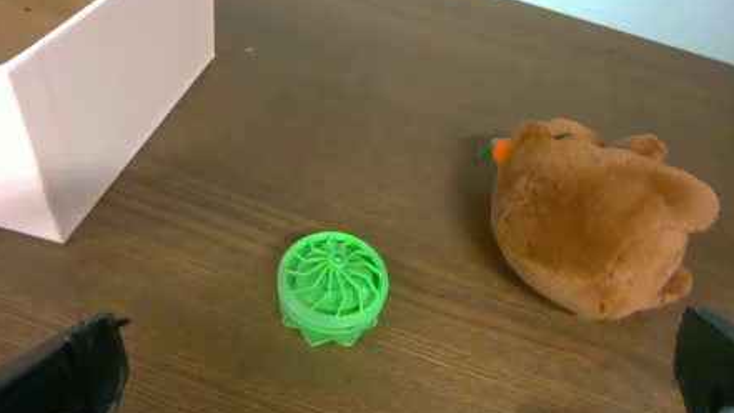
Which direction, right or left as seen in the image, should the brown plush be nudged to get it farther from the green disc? right
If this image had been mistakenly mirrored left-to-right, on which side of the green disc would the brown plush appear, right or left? left
